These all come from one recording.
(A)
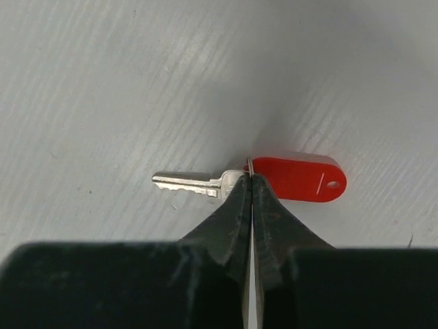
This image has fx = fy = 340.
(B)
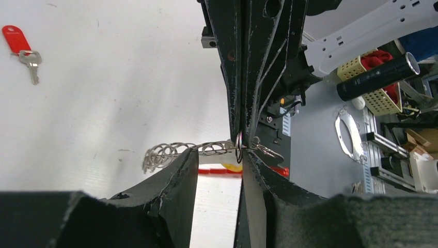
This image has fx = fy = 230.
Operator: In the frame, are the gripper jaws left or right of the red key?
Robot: right
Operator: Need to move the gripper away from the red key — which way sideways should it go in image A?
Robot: left
